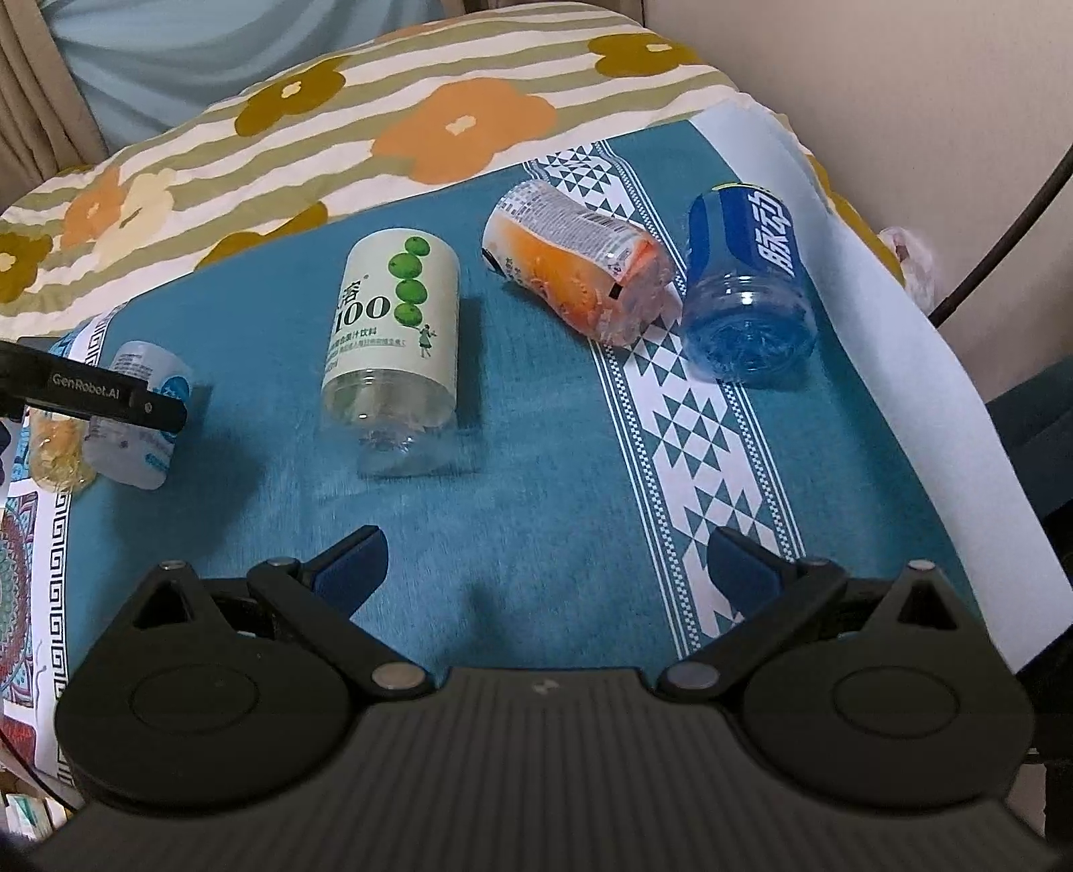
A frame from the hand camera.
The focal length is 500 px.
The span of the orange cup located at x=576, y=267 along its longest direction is 100mm.
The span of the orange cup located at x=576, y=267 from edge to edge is 54mm.
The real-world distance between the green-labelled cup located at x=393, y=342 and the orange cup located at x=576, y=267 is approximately 87mm.
